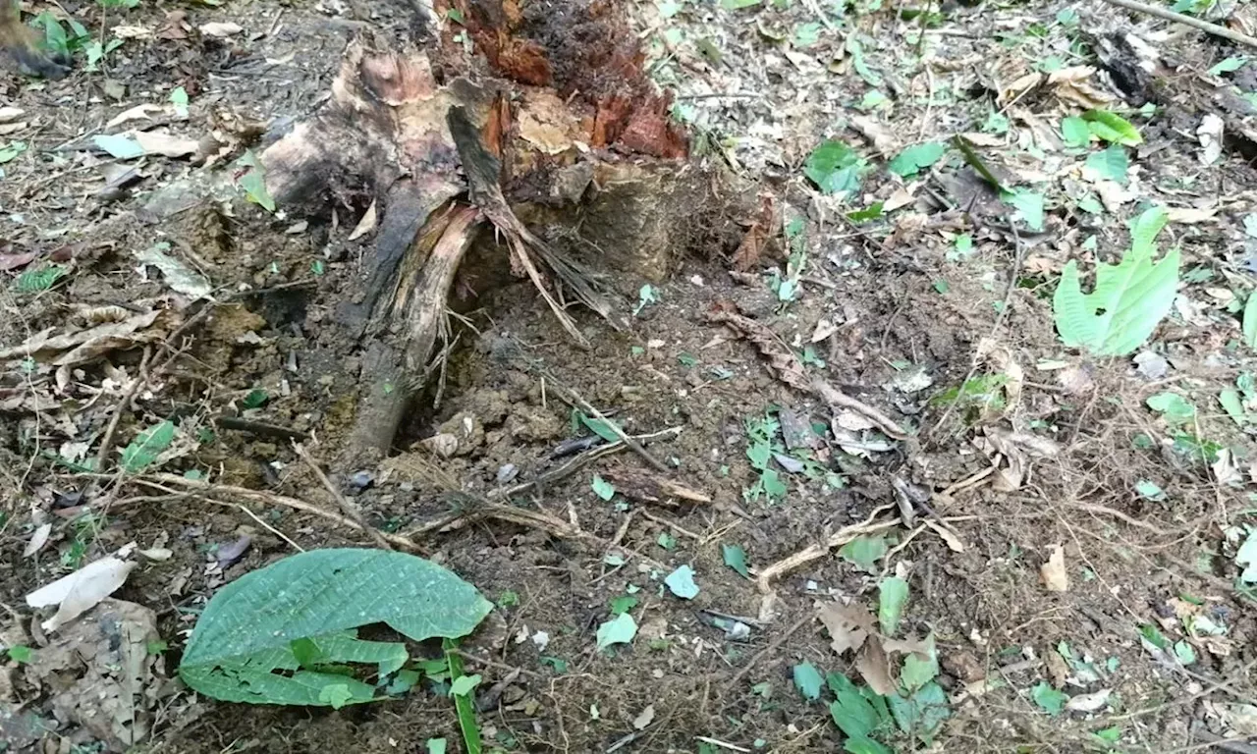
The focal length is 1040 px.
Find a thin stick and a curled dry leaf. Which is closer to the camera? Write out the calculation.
Thin stick: at (249, 497), depth ≈ 74.1 cm
Curled dry leaf: at (81, 589), depth ≈ 67.1 cm
Compare the depths: 67.1 < 74.1
Answer: curled dry leaf
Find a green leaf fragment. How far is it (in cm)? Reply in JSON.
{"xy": [322, 619], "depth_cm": 66.8}
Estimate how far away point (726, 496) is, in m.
0.814
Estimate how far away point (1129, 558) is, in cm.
79.9
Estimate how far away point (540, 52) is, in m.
0.893
